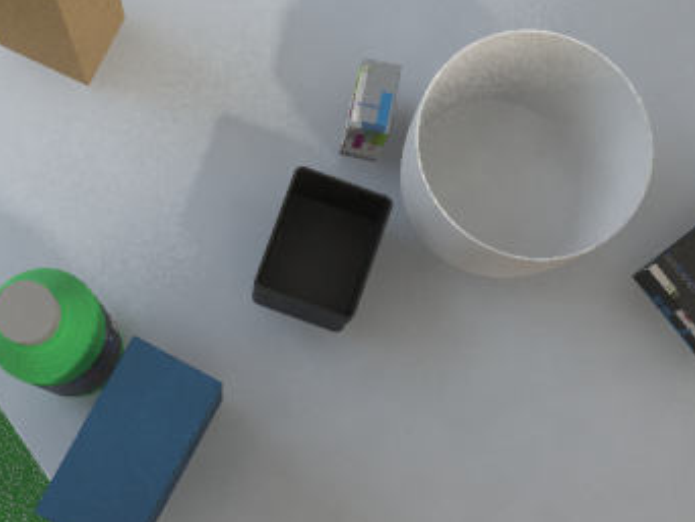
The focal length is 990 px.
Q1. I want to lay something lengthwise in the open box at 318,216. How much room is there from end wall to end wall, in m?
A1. 0.076 meters

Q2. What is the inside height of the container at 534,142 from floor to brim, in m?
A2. 0.089 meters

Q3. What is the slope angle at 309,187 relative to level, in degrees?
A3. 89 deg

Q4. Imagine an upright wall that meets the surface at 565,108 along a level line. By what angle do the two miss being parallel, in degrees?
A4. 9 deg

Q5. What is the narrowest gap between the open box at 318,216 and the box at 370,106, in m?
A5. 0.034 meters

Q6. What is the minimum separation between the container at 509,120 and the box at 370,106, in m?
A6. 0.011 meters

